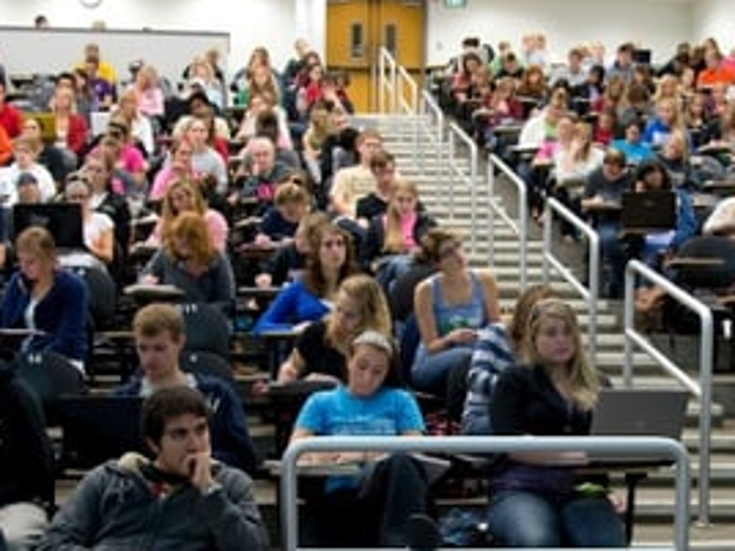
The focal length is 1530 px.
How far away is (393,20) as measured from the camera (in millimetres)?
28161

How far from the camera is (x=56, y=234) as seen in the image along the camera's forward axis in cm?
1022

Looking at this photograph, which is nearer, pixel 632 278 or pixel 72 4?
pixel 632 278

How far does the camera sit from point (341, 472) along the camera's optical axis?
231 inches

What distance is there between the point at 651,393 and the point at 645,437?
472mm

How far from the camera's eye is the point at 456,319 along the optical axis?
832 cm

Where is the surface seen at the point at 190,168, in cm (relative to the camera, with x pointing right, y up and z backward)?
(-146, 89, -1293)

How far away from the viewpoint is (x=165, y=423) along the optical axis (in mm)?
4994

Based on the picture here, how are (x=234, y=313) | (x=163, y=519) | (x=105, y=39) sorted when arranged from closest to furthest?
(x=163, y=519)
(x=234, y=313)
(x=105, y=39)

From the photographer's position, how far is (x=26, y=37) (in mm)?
25310

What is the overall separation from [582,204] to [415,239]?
164 cm

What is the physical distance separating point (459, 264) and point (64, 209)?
314 centimetres

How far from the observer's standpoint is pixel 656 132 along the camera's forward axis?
1512cm

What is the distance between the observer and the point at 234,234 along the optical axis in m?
11.7

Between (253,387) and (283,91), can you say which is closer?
(253,387)

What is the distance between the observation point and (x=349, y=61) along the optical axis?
2812 cm

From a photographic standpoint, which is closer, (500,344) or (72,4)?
(500,344)

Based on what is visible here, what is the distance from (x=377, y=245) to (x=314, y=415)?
438 centimetres

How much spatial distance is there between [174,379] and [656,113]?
400 inches

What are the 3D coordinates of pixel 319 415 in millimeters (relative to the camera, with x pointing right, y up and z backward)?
(-198, -589, -6495)

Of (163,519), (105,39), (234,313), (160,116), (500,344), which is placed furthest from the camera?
(105,39)

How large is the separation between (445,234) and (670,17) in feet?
67.8

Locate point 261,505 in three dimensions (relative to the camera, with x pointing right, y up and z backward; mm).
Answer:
(-467, -1030, -6914)
